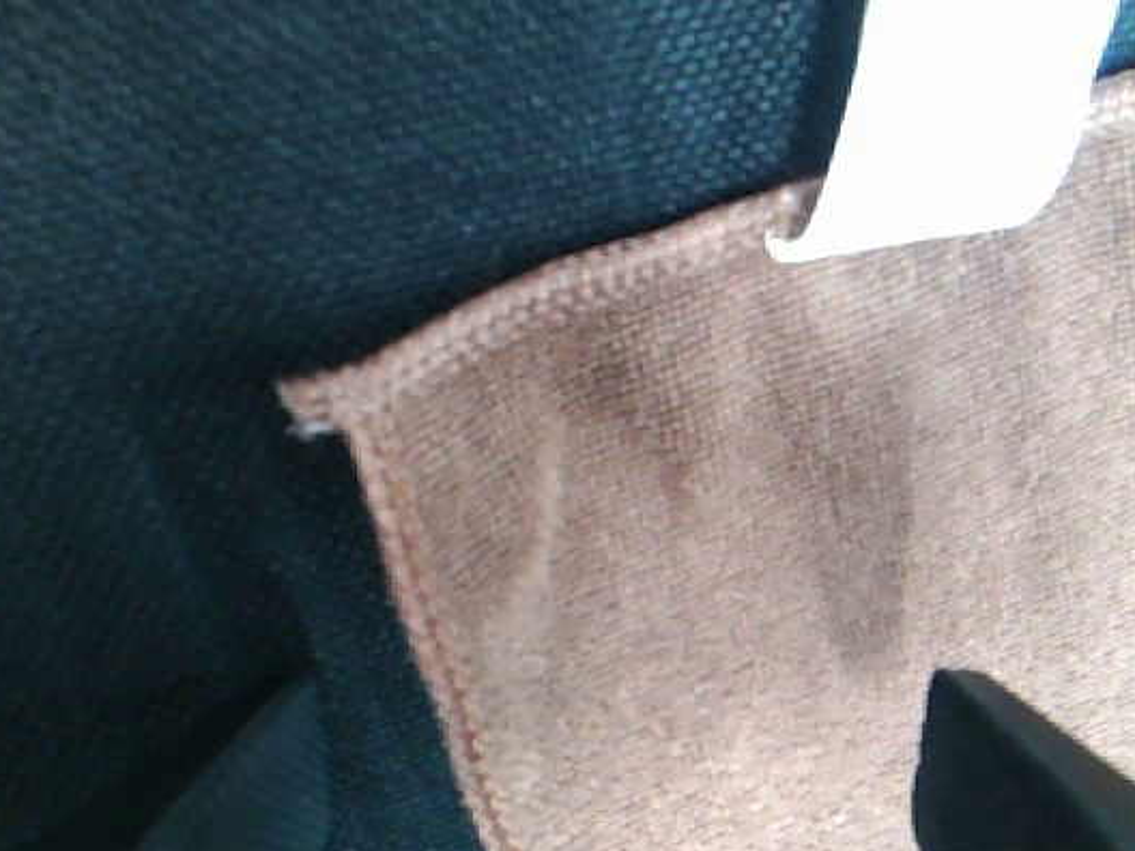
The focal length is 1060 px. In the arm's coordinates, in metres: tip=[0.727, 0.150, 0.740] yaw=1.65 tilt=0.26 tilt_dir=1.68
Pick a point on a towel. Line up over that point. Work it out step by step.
Towel: pixel (843, 643)
Where the gripper would land: (600, 704)
Error right in the image ≈ 0.032 m
Error up in the image ≈ 0.004 m
Image right, in the arm's axes = (cos(yaw), sin(yaw)) = (cos(1.65), sin(1.65)) = (-0.079, 0.997)
Image up, in the arm's axes = (-sin(yaw), cos(yaw)) = (-0.997, -0.079)
Move = error right × image right + error up × image up = 0.032 × (-0.079, 0.997) + 0.004 × (-0.997, -0.079) = (-0.007, 0.032) m
Goal = tip + move = (0.727, 0.150) + (-0.007, 0.032) = (0.720, 0.182) m
Length of the move = √((-0.007)² + 0.032²) = 0.033 m
Lined up before moving (within 0.02 m)? 0.033 ≥ 0.02, so no
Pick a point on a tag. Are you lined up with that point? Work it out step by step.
Tag: pixel (949, 121)
Where the gripper would land: (600, 704)
Error right in the image ≈ 0.038 m
Error up in the image ≈ 0.068 m
Image right, in the arm's axes = (cos(yaw), sin(yaw)) = (cos(1.65), sin(1.65)) = (-0.079, 0.997)
Image up, in the arm's axes = (-sin(yaw), cos(yaw)) = (-0.997, -0.079)
Move = error right × image right + error up × image up = 0.038 × (-0.079, 0.997) + 0.068 × (-0.997, -0.079) = (-0.071, 0.033) m
Goal = tip + move = (0.727, 0.150) + (-0.071, 0.033) = (0.656, 0.183) m
Length of the move = √((-0.071)² + 0.033²) = 0.078 m
Lined up (within 0.02 m)? 0.078 ≥ 0.02, so no
